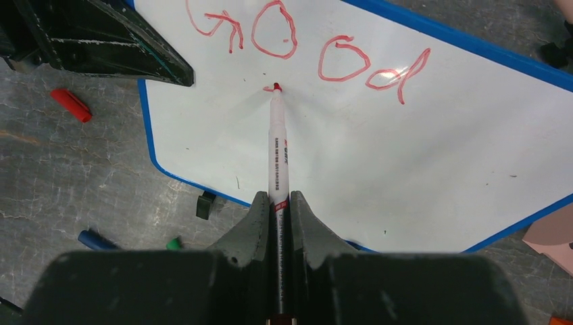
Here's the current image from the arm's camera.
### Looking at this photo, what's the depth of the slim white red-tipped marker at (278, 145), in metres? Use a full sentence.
The estimated depth of the slim white red-tipped marker at (278, 145) from the camera is 0.151 metres.

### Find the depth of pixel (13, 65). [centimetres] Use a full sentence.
Pixel (13, 65) appears at a camera distance of 17.1 centimetres.

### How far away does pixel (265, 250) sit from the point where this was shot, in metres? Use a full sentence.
The camera sees pixel (265, 250) at a depth of 0.077 metres.

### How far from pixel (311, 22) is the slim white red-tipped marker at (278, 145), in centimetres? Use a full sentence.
Pixel (311, 22) lies at a distance from the slim white red-tipped marker at (278, 145) of about 6.5 centimetres.

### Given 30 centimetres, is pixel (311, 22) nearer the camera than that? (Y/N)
Y

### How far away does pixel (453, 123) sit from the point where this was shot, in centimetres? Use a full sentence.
In camera coordinates, pixel (453, 123) has a depth of 16.9 centimetres.

